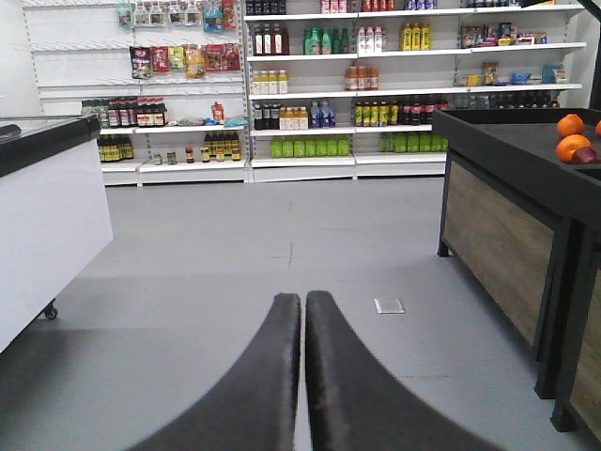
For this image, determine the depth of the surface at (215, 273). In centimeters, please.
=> 233 centimeters.
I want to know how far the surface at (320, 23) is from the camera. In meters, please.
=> 3.86 meters.
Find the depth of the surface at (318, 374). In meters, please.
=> 0.09 meters.
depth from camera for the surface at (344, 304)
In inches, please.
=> 79 inches.
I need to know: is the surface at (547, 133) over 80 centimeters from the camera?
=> Yep.
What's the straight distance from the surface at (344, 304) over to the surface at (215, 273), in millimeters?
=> 700 millimeters.
